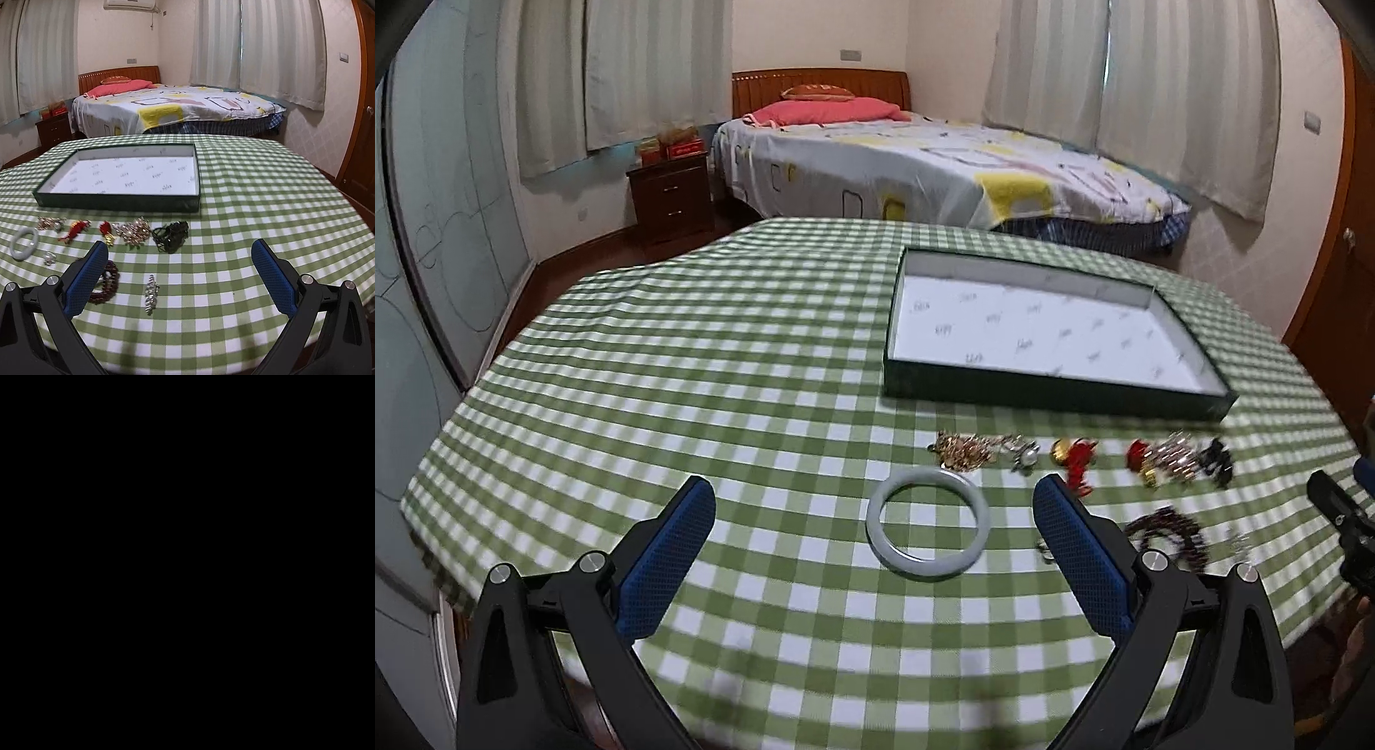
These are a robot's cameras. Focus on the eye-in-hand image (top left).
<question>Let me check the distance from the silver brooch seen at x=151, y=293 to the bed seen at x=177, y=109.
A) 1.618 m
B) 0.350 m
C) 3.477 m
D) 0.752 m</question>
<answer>D)</answer>
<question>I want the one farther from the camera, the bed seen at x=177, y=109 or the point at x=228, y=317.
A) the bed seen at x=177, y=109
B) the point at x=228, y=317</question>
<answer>A)</answer>
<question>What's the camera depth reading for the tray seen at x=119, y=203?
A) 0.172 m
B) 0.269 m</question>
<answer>B)</answer>
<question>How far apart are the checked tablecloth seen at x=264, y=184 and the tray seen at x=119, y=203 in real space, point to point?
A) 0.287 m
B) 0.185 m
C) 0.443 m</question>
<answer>A)</answer>
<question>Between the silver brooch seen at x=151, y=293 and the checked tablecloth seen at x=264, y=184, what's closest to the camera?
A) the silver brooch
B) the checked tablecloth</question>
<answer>A)</answer>
